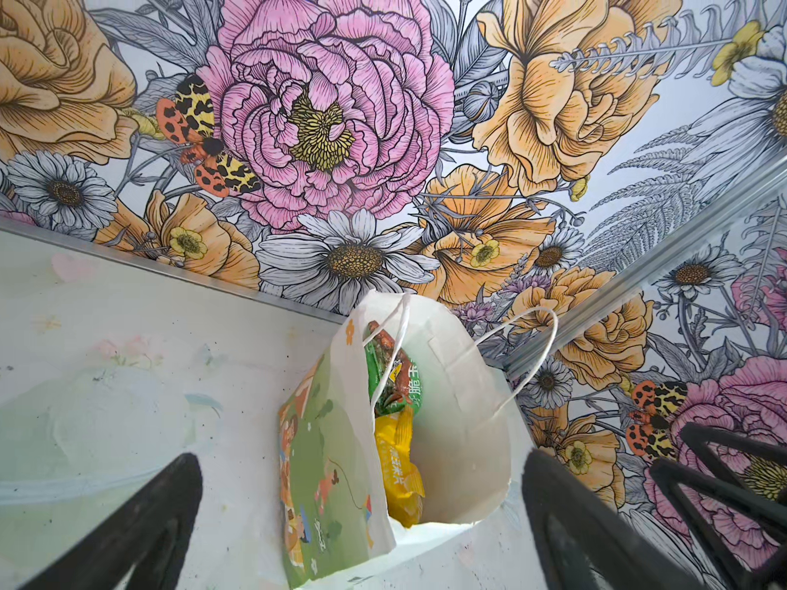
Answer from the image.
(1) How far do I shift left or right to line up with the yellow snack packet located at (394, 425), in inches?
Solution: Right by 1.3 in.
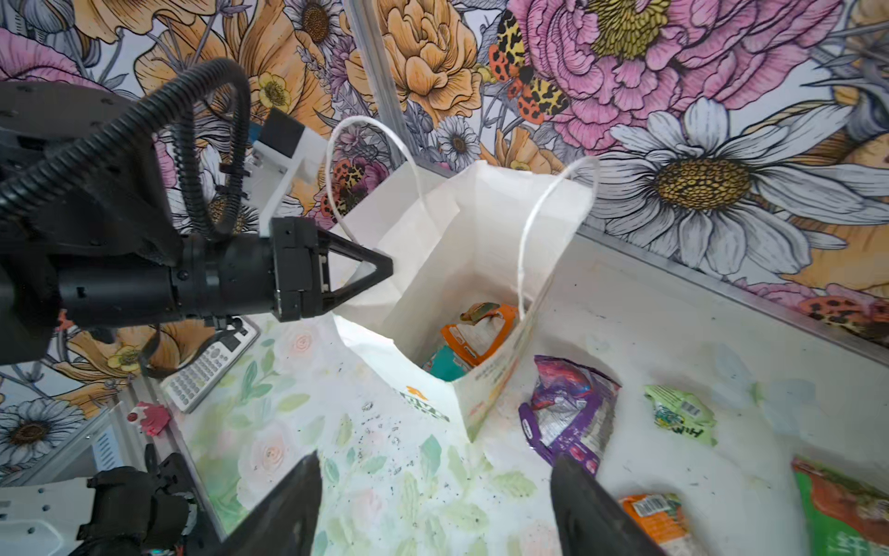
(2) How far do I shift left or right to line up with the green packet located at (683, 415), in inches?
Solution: Right by 11.1 in.
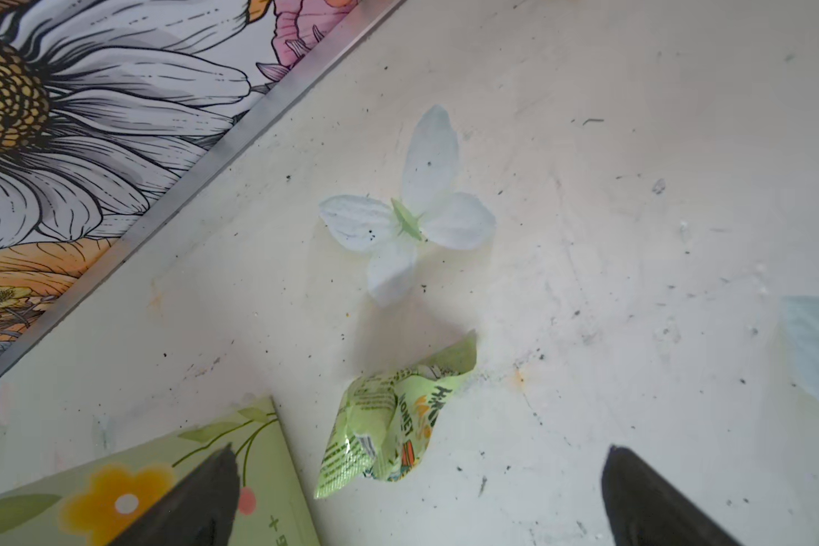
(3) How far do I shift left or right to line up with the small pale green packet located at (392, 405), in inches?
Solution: Left by 0.4 in.
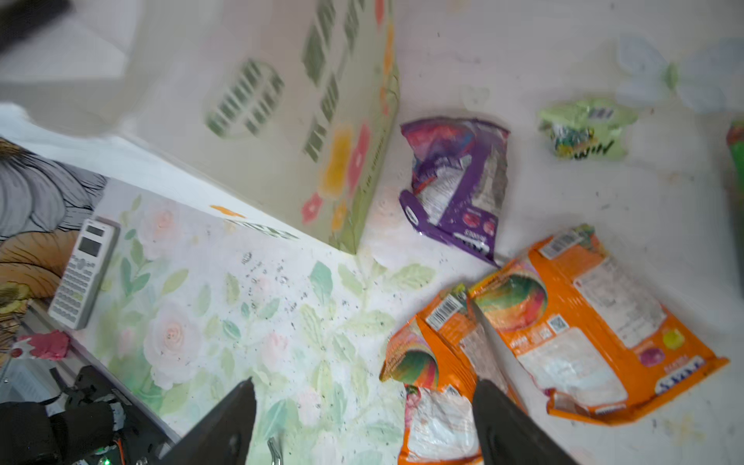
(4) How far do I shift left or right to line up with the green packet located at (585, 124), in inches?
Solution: Right by 7.9 in.
